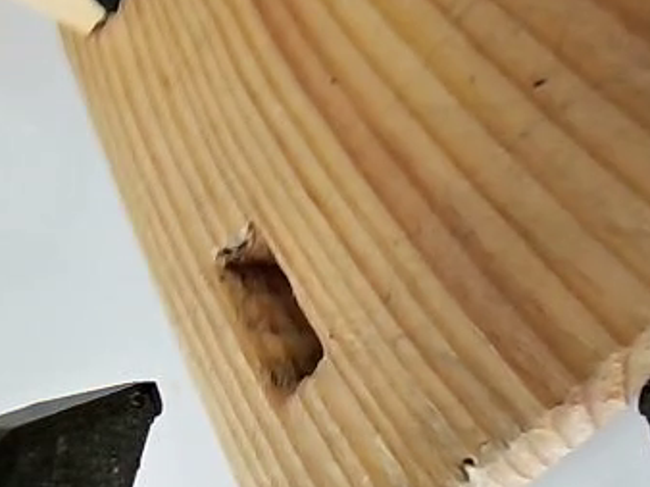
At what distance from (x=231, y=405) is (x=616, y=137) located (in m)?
0.094

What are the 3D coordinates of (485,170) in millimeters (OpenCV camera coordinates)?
(26, -11, 94)

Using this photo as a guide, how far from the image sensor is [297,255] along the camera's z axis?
12.2 cm

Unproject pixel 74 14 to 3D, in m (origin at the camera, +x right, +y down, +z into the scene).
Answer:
(-0.074, -0.067, 0.201)

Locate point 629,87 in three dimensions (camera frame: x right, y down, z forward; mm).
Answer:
(43, -21, 83)

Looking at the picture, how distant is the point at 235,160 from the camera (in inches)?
5.69

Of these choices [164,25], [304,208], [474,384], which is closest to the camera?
[474,384]

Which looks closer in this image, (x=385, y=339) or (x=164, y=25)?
(x=385, y=339)

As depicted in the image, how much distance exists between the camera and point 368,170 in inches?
4.41

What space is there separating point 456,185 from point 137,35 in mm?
129

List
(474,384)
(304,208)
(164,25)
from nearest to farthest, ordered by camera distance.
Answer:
(474,384) → (304,208) → (164,25)

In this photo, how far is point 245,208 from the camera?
0.138m

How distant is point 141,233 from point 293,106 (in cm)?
6.7

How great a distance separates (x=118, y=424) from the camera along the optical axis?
0.086 m

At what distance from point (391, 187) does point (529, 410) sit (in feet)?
0.154

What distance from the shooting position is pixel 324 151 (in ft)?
0.401

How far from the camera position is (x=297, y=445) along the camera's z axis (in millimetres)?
112

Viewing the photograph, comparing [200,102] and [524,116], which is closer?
[524,116]

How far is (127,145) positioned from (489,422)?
142 millimetres

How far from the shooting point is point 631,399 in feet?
0.295

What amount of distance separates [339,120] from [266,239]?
0.096ft

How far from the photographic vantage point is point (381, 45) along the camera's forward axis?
0.384ft
